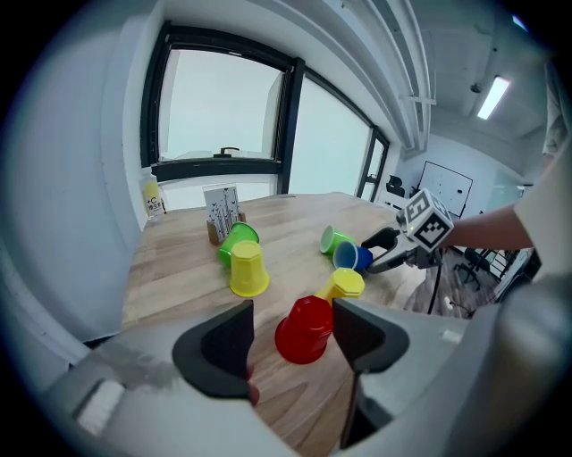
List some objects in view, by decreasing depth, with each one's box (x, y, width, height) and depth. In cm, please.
black office chair: [386, 175, 19, 22], 205.0 cm
white patterned card: [203, 184, 37, 58], 31.9 cm
green cup: [320, 225, 36, 30], 31.7 cm
green cup: [218, 222, 41, 45], 27.5 cm
yellow cup: [230, 240, 39, 57], 20.1 cm
yellow cup: [315, 268, 50, 38], 16.6 cm
red cup: [274, 295, 58, 69], 11.5 cm

